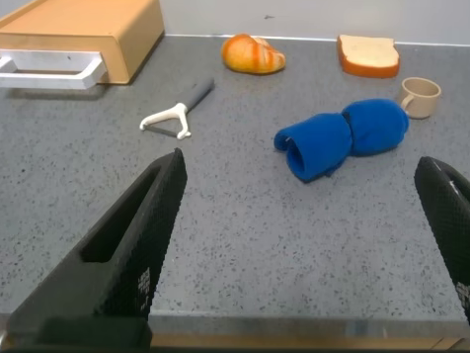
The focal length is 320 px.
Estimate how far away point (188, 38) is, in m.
0.637
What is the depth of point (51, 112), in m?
0.447
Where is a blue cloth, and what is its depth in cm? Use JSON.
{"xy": [358, 132], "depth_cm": 36.8}
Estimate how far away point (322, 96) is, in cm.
49.5
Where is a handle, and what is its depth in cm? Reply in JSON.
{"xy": [32, 60], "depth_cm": 46.6}
